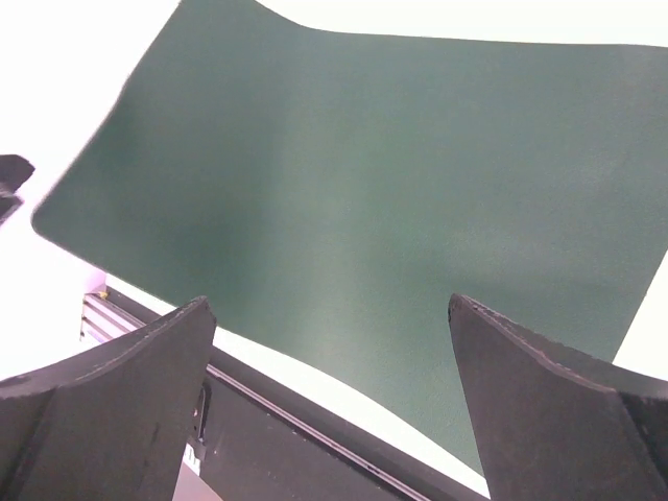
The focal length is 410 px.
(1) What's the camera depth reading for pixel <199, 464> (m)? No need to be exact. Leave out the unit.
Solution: 0.50
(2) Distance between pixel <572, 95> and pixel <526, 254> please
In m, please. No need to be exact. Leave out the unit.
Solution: 0.10
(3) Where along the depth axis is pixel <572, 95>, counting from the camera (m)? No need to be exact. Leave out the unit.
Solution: 0.26
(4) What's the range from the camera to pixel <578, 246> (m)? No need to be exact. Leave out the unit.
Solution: 0.25
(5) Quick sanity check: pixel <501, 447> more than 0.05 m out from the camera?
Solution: Yes.
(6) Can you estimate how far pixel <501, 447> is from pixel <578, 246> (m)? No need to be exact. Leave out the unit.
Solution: 0.19
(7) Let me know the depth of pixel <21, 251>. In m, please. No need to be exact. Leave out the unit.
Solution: 0.65
